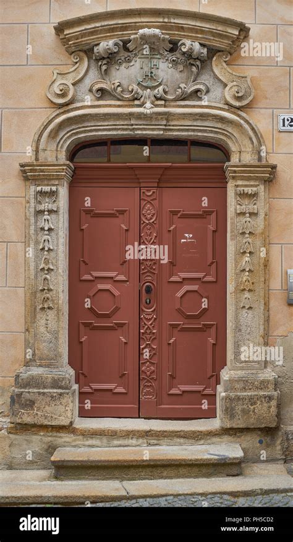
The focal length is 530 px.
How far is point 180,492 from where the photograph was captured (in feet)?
15.3

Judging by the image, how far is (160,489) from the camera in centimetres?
475

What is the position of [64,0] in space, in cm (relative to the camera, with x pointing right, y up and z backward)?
(-84, 277, -539)

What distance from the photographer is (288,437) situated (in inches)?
207

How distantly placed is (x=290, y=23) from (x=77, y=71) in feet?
7.32

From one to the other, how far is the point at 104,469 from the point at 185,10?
179 inches

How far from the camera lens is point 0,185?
5.41 meters

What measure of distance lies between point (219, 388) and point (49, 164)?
2865 mm

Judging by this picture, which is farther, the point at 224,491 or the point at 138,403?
the point at 138,403

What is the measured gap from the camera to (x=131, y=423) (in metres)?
5.41

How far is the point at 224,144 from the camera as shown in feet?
18.0

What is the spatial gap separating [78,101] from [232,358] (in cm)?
307

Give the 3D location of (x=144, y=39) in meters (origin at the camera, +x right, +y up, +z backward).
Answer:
(-0.02, 2.31, -5.26)

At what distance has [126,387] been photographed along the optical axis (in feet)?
18.3

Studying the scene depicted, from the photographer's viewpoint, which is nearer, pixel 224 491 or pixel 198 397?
pixel 224 491

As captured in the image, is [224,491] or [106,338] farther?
[106,338]

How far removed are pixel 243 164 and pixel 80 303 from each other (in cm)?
222

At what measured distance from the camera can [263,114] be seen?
5.38 meters

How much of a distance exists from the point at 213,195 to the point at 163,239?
0.71 m

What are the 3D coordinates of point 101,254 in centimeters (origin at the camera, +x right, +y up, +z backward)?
(-48, 18, -561)

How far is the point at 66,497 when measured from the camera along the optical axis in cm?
464
